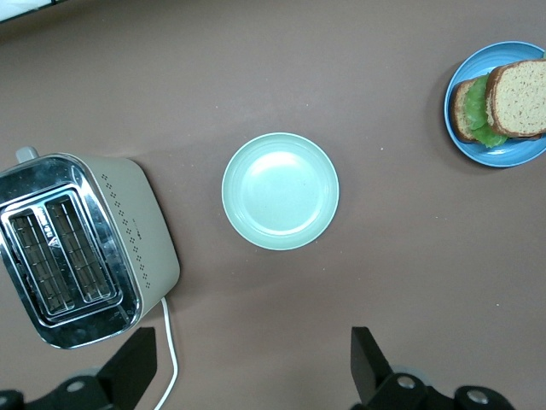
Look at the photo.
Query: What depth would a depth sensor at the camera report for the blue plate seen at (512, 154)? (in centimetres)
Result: 55.2 centimeters.
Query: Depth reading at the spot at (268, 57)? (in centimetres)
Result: 55.9 centimeters.
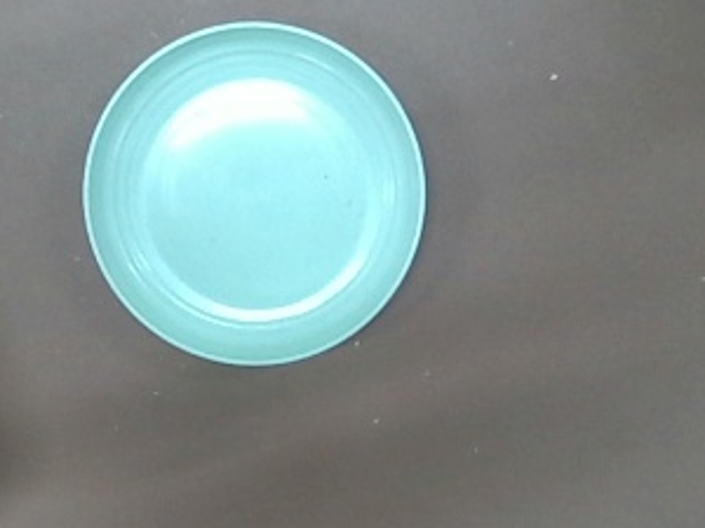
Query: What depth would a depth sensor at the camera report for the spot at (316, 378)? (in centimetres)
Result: 57.0 centimeters.
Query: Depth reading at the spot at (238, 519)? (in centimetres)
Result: 57.7 centimeters.
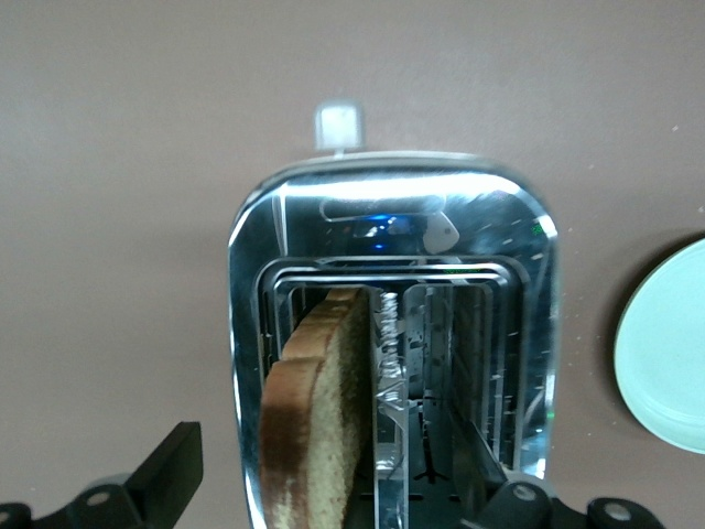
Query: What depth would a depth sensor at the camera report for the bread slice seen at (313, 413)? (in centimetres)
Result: 16.3 centimeters.
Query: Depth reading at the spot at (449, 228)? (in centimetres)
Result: 18.1 centimeters.
